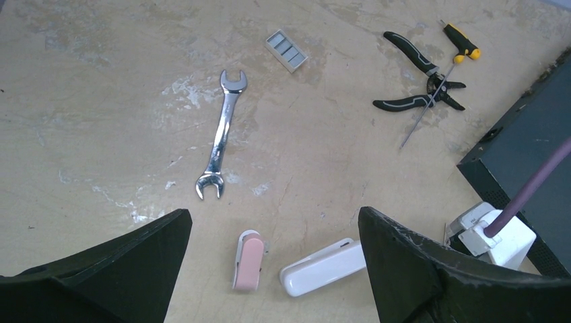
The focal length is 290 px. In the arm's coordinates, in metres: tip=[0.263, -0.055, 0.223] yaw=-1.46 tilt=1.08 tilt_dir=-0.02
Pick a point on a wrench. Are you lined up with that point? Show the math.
Wrench: pixel (232, 87)
Going straight down, the gripper lands at: (239, 224)
Offset right in the image ≈ -0.017 m
Offset up in the image ≈ 0.173 m
Image right, in the arm's axes = (cos(yaw), sin(yaw)) = (cos(-1.46), sin(-1.46)) = (0.111, -0.994)
Image up, in the arm's axes = (-sin(yaw), cos(yaw)) = (0.994, 0.111)
Move = offset right × image right + offset up × image up = -0.017 × (0.111, -0.994) + 0.173 × (0.994, 0.111) = (0.170, 0.036) m
New position = tip + move = (0.263, -0.055) + (0.170, 0.036) = (0.433, -0.019) m
Distance to move = √(0.170² + 0.036²) = 0.174 m
Lined up (within 0.02 m)? 0.174 ≥ 0.02, so no
